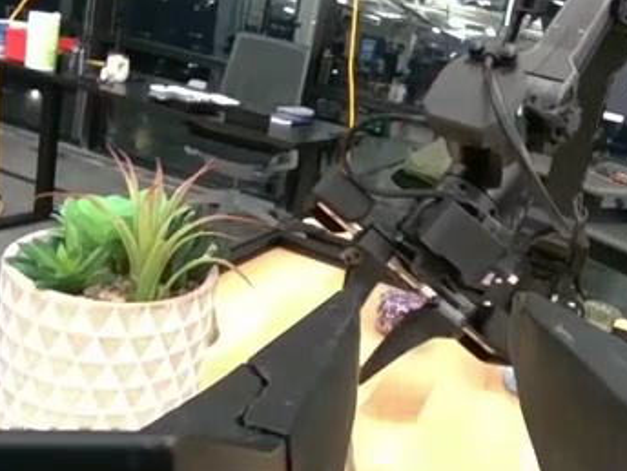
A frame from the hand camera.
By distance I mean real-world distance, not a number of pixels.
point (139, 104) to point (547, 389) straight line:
2.52 m
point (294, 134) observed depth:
2.39 m
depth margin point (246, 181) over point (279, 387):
3.60 m
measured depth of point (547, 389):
0.08 m
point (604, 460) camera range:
0.07 m
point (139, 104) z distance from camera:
2.43 m
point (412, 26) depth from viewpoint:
3.55 m
